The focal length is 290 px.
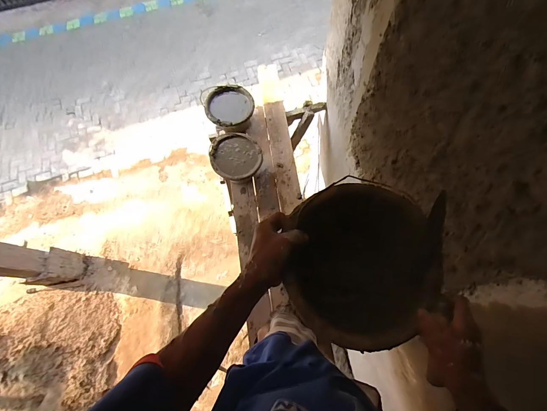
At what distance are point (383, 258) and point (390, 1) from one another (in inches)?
29.36

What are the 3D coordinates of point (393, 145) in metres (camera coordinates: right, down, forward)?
(0.422, -0.210, 0.979)

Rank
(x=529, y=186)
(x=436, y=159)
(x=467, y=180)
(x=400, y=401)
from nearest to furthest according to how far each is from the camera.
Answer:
(x=529, y=186)
(x=467, y=180)
(x=436, y=159)
(x=400, y=401)

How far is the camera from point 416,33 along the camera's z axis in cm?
71.4

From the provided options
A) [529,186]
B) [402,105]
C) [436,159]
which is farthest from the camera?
[402,105]

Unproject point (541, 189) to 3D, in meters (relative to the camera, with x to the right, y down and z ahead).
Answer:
(0.449, -0.027, 0.446)

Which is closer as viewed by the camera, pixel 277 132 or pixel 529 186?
pixel 529 186

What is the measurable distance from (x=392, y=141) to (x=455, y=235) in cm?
41.3

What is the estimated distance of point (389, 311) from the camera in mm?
519

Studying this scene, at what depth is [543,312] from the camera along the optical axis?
48.2cm

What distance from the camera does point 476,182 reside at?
0.599 meters

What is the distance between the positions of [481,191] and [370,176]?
2.174 ft

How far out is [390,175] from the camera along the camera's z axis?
1.065 m

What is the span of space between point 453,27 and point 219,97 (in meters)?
1.144

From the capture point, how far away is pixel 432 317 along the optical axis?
37.6 cm

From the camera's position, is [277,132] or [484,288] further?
[277,132]

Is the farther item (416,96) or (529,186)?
(416,96)

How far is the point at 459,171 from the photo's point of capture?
0.659m

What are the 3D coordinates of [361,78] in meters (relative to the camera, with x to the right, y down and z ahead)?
(0.357, -0.503, 1.134)

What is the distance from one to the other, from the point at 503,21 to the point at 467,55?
0.319 ft

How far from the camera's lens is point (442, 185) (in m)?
0.739

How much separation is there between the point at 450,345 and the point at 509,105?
43.6 cm

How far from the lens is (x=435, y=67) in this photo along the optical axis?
672 mm
